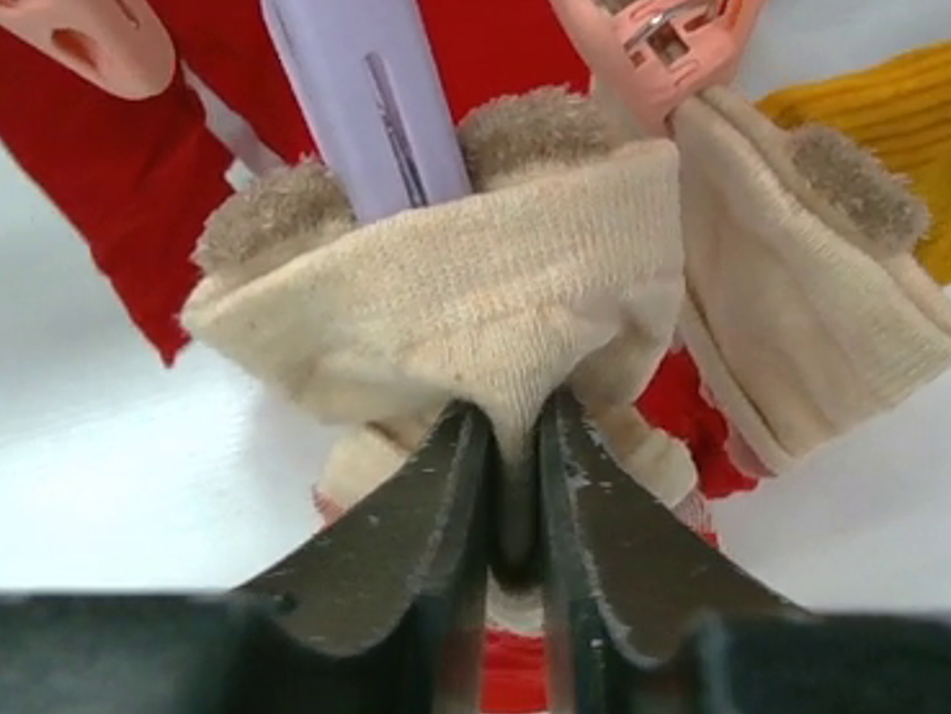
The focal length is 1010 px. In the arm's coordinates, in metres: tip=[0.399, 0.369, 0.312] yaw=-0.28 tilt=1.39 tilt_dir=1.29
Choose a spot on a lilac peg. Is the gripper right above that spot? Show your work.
Lilac peg: at (351, 47)
Going straight down, the gripper lands at: (515, 411)
Gap right in the image ≈ -0.019 m
Gap up in the image ≈ 0.025 m
Image right, in the arm's axes = (cos(yaw), sin(yaw)) = (cos(-0.28), sin(-0.28)) = (0.961, -0.276)
Image up, in the arm's axes = (-sin(yaw), cos(yaw)) = (0.276, 0.961)
Move = gap right × image right + gap up × image up = -0.019 × (0.961, -0.276) + 0.025 × (0.276, 0.961) = (-0.011, 0.029) m
New position = tip + move = (0.399, 0.369) + (-0.011, 0.029) = (0.388, 0.398) m
Length of the move = √((-0.011)² + 0.029²) = 0.031 m
Lined up (within 0.02 m)? 0.031 ≥ 0.02, so no
